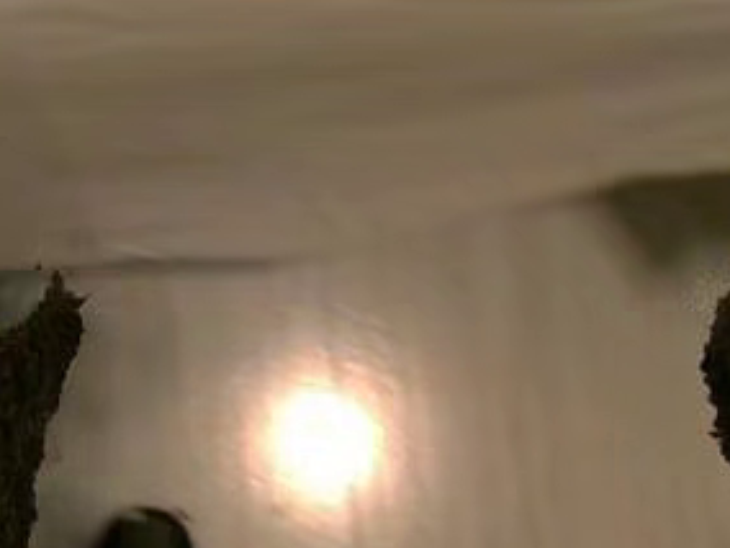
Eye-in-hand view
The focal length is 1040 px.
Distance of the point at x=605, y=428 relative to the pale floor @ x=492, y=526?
Approximately 94 millimetres.

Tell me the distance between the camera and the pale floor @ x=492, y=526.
I'd say 654 millimetres.

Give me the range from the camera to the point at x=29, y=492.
About 98 millimetres.

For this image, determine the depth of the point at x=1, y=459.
Looks like 90 millimetres.

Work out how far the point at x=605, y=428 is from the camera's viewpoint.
Depth: 669 millimetres.

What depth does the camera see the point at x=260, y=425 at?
It's about 642 millimetres away.

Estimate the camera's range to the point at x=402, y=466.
Somewhere near 651 millimetres.

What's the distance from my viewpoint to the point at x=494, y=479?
Estimated at 657 millimetres.

